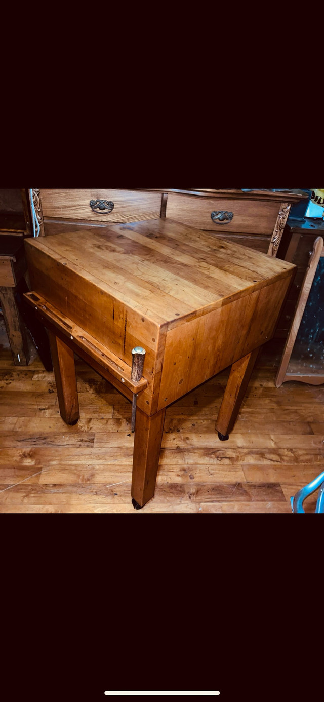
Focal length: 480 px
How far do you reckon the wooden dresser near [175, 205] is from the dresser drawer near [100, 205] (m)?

Approximately 0.35 m.

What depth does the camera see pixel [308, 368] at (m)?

It's 2.76 m away.

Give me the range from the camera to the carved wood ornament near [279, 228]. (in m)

About 2.33 m.

